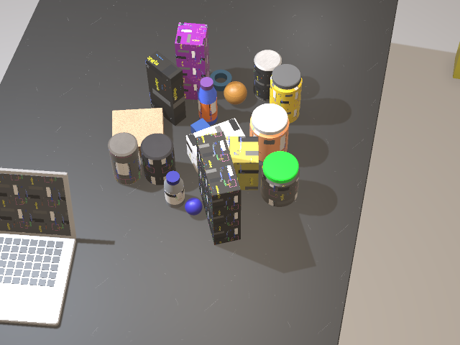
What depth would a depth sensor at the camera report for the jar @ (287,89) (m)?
approximately 2.14 m

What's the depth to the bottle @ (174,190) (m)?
approximately 2.06 m

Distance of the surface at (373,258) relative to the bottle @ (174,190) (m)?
approximately 1.15 m

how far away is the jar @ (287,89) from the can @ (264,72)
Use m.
approximately 0.09 m

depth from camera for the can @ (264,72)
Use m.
approximately 2.19 m

